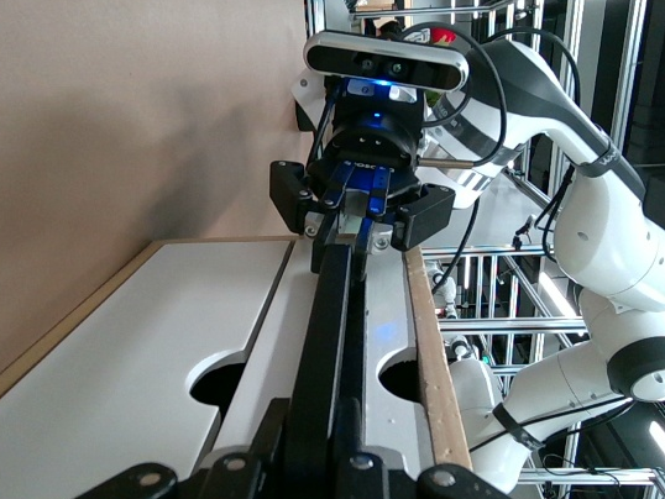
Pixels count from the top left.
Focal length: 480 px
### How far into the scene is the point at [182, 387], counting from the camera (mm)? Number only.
218

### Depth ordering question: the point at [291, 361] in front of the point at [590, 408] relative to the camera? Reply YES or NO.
YES.

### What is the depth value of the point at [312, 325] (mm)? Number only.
187

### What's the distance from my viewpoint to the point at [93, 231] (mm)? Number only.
311

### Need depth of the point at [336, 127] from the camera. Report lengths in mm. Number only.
336

